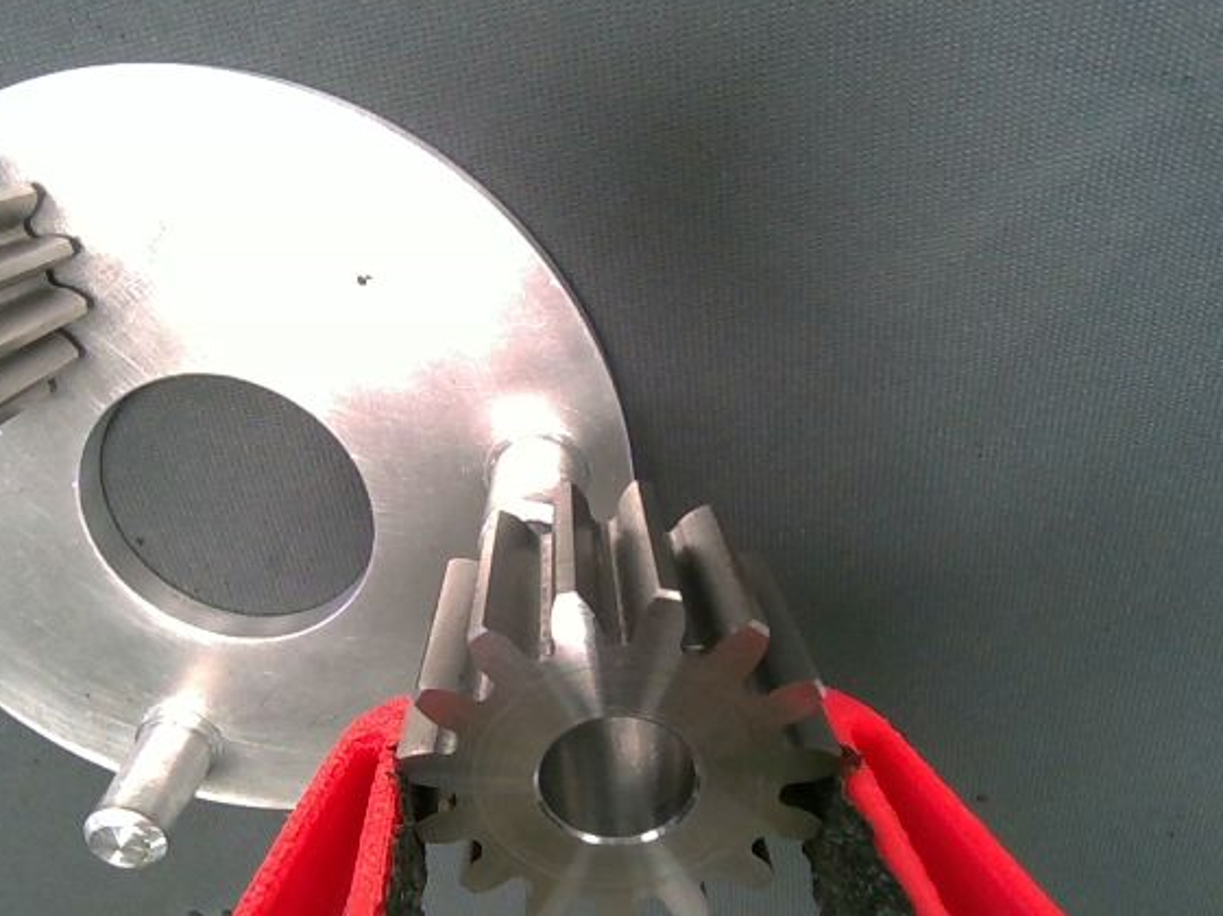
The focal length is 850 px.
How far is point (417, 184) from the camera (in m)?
0.115
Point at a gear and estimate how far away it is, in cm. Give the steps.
Location: (600, 738)
Endpoints: (426, 660), (836, 765)
Size in the image = sqrt((836 - 426)^2 + (765 - 660)^2) = 423 px
Actual size ≈ 3.9 cm
Depth = focal length * actual size / size in the image = 850 * 3.9 / 423 = 7.8 cm
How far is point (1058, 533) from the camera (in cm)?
14.1
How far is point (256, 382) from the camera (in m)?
0.129
